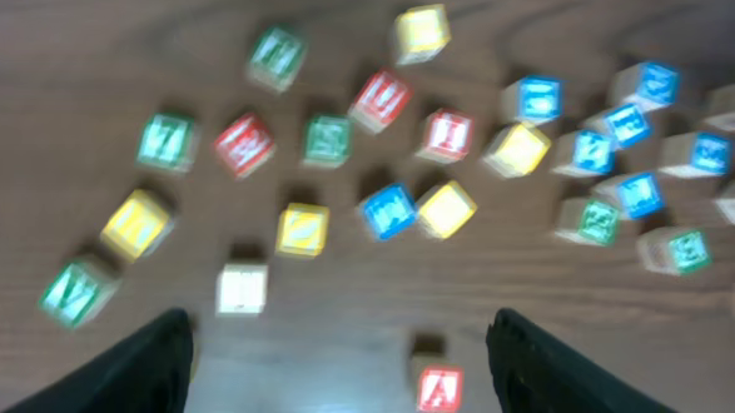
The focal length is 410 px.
The wooden block at (644, 86) is positioned to the gripper's right.
Laterally, the yellow-topped cube at (447, 208) lies away from the gripper tips by 0.082 m to the right.
The yellow-topped cube at (447, 208) appears at a camera distance of 0.304 m.
